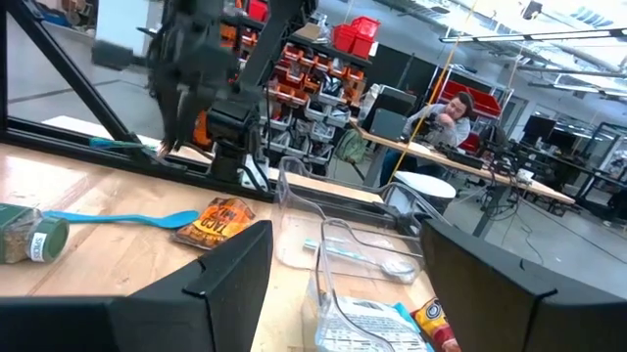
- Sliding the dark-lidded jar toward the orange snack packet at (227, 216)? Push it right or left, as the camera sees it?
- right
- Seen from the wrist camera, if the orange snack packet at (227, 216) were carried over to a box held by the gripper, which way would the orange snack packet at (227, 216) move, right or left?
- right
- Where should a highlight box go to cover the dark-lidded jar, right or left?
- left
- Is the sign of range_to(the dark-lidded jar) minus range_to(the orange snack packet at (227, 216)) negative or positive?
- negative
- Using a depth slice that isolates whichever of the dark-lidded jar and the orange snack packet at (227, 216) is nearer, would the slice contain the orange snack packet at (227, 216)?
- no
